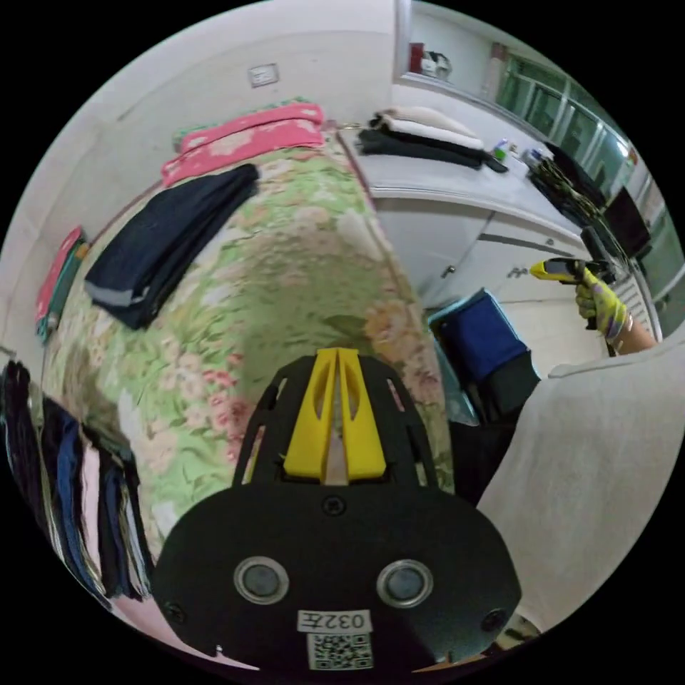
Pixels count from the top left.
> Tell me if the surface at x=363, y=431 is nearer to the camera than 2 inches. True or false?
False.
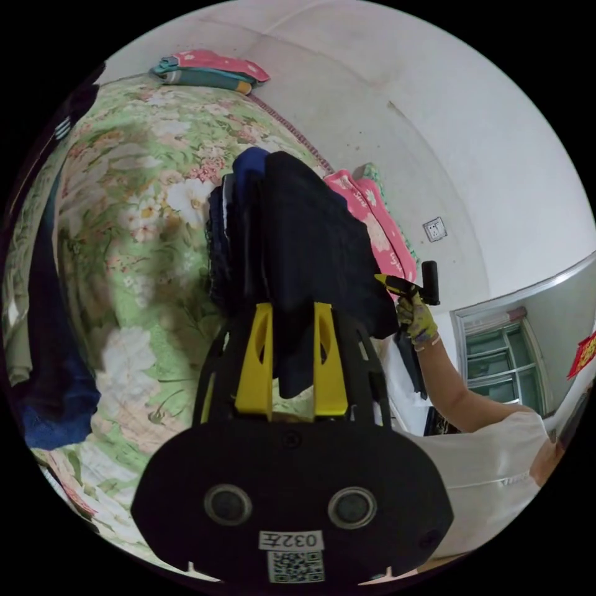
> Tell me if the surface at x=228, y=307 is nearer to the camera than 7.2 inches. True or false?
False.
